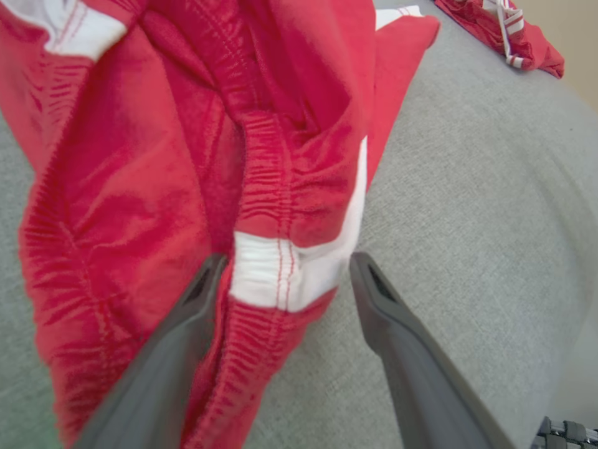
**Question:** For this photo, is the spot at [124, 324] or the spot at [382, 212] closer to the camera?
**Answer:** Looks like the spot at [124, 324].

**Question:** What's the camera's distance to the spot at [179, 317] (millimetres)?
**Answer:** Somewhere near 74 millimetres.

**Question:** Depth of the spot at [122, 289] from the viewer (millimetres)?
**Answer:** Close to 89 millimetres.

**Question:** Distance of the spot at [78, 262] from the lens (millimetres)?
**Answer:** About 88 millimetres.

